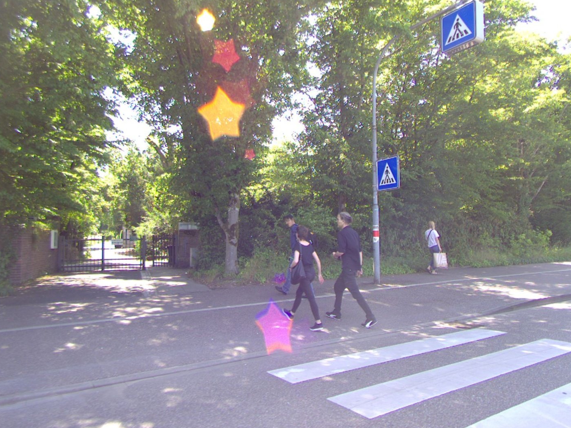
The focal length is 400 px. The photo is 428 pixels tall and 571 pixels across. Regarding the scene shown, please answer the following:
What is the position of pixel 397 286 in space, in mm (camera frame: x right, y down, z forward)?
(2623, 1649, 9586)

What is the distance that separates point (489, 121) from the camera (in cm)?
1658

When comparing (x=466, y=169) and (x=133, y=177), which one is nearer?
(x=466, y=169)

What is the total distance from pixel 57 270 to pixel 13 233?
3007 millimetres

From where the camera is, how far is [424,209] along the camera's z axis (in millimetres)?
15895

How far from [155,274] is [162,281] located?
1.74 metres

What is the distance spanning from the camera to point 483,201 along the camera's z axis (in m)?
18.7

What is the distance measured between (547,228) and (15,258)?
21.4 meters

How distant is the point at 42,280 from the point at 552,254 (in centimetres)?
2047

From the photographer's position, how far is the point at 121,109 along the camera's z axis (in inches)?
336

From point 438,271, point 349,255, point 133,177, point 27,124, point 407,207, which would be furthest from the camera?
point 133,177

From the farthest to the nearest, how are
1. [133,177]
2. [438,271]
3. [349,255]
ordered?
[133,177] → [438,271] → [349,255]

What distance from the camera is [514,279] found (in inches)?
435

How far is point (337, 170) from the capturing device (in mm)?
13656

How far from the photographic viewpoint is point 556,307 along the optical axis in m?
8.14

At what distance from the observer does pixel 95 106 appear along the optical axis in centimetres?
847

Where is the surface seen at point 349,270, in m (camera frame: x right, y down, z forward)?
(1.06, 0.91, 6.79)

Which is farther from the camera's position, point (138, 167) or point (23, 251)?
point (138, 167)

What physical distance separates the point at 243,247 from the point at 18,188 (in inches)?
249

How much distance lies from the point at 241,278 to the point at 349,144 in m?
5.92

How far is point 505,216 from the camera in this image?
18.1 meters

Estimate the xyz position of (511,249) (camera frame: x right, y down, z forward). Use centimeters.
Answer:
(962, 146, 1765)

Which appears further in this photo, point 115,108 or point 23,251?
point 23,251
